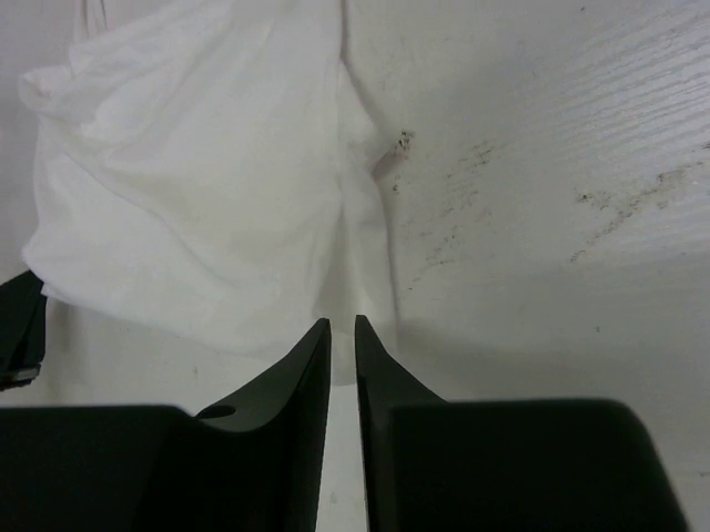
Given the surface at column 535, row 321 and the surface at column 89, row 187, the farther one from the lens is the surface at column 89, row 187.
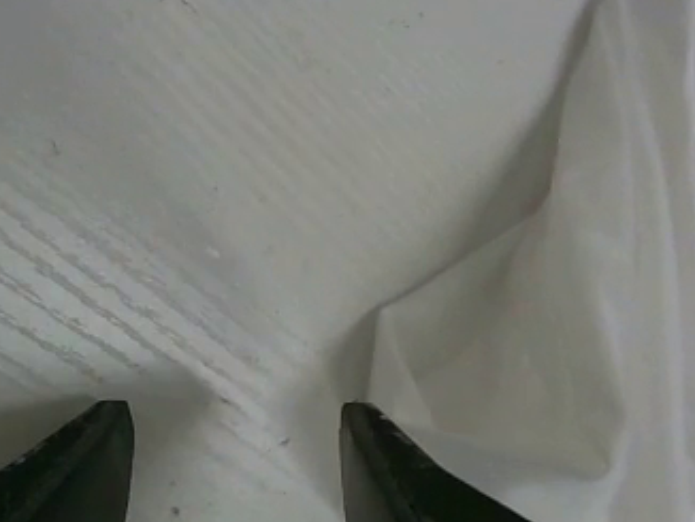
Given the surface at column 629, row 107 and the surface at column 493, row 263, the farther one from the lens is the surface at column 629, row 107.
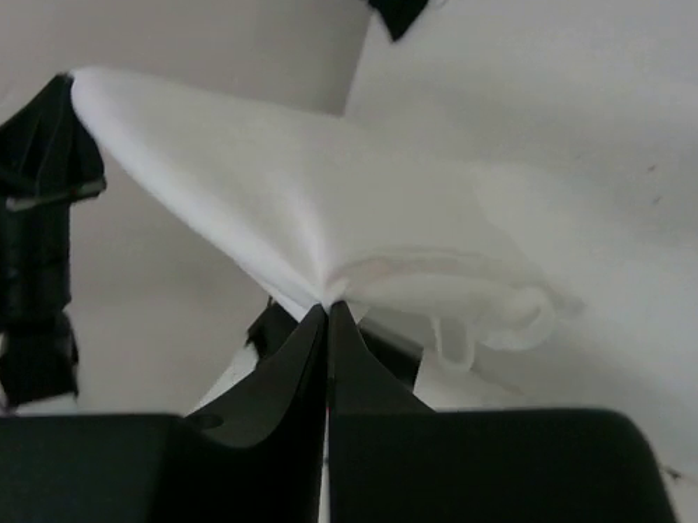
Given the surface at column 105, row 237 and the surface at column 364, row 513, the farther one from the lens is the surface at column 105, row 237.
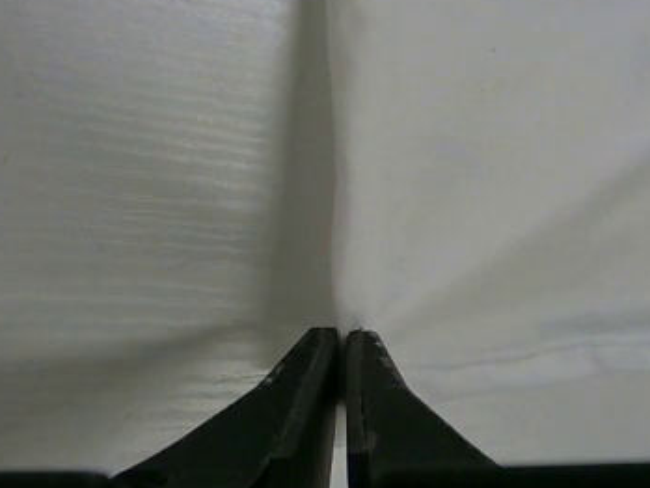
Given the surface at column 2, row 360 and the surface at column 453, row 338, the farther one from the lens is the surface at column 453, row 338.
